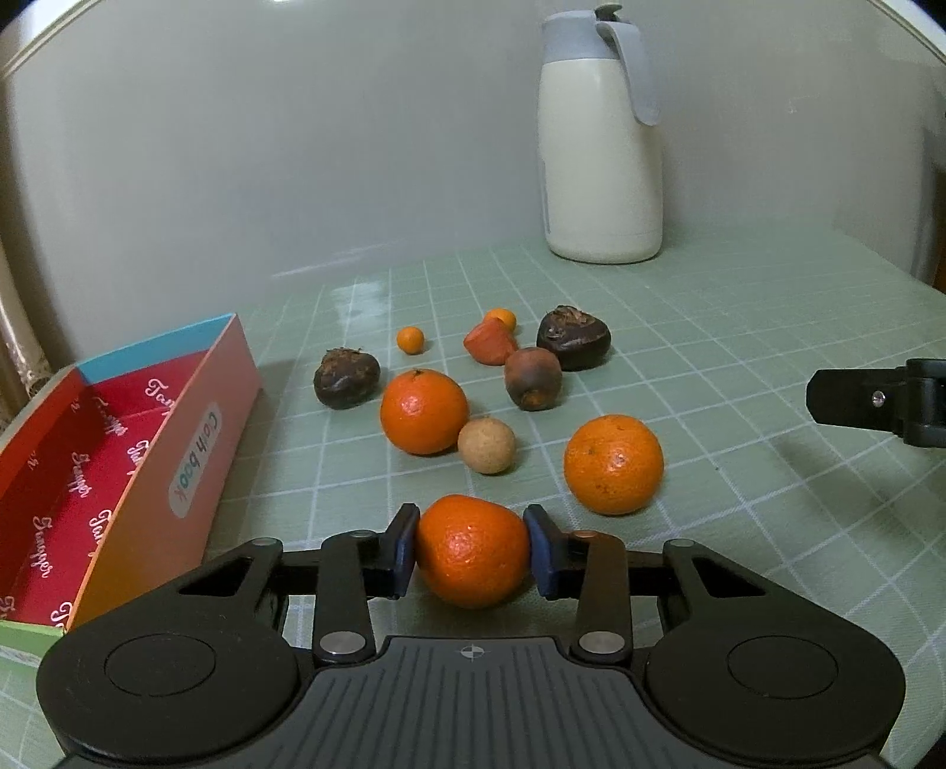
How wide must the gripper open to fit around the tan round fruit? approx. 2.6 cm
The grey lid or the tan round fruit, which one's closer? the tan round fruit
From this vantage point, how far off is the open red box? approx. 16.1 cm
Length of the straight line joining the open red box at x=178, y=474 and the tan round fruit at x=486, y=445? approx. 13.7 cm
